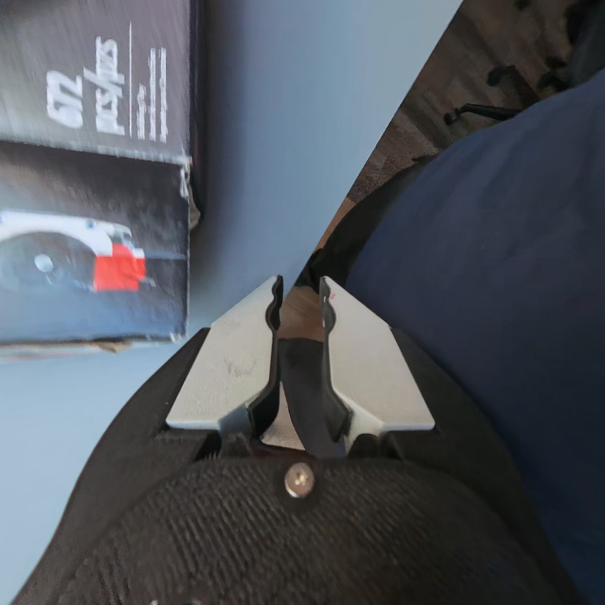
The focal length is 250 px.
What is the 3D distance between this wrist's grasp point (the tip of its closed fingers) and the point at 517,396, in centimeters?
10.9

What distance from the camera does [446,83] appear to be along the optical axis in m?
1.23

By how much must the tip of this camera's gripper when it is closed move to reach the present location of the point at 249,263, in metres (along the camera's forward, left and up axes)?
(0.023, 0.037, 0.012)

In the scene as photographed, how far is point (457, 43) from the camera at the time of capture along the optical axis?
49.20 inches

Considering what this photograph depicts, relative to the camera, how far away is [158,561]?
0.04 metres

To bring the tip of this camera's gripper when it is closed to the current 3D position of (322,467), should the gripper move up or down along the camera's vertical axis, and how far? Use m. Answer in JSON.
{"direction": "down", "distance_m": 0.048}

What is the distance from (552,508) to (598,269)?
0.08 metres

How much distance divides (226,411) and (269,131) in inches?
7.43

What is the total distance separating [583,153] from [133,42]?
180mm

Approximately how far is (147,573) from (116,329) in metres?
0.07

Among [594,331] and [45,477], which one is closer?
[594,331]

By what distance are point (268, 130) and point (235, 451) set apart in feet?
0.65

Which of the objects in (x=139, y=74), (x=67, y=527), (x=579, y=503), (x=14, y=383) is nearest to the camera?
(x=67, y=527)

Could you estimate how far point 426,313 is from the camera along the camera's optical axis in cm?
12.5

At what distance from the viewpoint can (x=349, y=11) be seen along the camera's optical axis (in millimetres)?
201

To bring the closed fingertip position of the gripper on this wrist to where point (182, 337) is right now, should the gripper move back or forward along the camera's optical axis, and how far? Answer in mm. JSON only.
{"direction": "back", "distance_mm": 62}

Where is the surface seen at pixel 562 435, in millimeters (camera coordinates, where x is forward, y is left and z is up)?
(77, -79, -40)

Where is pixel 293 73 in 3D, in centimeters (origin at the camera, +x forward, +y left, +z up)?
(18.7, 0.7, 16.8)

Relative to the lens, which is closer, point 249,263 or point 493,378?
point 493,378

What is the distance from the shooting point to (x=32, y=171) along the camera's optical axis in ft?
0.28

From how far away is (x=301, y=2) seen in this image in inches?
7.45

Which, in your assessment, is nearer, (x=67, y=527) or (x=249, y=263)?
(x=67, y=527)

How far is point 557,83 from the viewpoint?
946 mm

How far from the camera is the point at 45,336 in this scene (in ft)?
0.26

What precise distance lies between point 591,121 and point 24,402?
0.30 m

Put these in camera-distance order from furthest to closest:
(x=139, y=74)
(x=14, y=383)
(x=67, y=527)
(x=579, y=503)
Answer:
1. (x=14, y=383)
2. (x=139, y=74)
3. (x=579, y=503)
4. (x=67, y=527)

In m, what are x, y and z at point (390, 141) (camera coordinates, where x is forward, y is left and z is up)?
(1.119, -0.387, 0.709)
